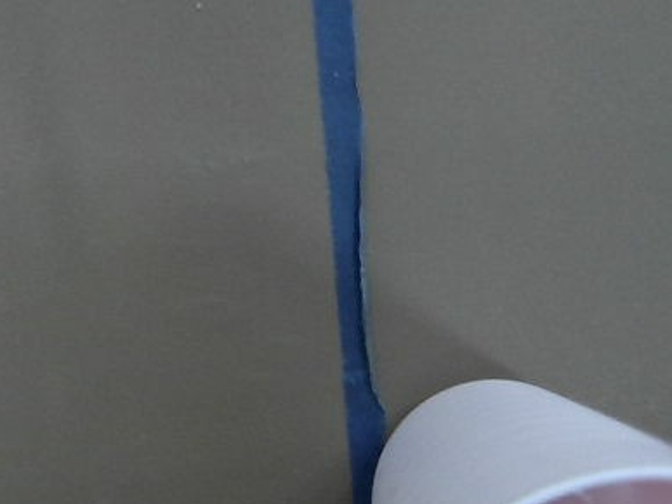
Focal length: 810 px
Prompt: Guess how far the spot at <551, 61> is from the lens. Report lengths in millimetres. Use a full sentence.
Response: The spot at <551, 61> is at a depth of 207 mm.

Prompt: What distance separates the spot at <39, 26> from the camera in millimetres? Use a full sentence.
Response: The spot at <39, 26> sits 182 mm from the camera.

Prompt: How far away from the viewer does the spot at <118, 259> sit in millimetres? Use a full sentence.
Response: The photo places the spot at <118, 259> at a depth of 189 mm.

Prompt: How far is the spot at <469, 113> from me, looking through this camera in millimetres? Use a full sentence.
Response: From the look of it, the spot at <469, 113> is 204 mm from the camera.

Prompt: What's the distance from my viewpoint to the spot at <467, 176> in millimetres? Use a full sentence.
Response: In this image, the depth of the spot at <467, 176> is roughly 205 mm.

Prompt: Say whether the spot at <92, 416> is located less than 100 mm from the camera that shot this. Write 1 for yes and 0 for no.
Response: 0

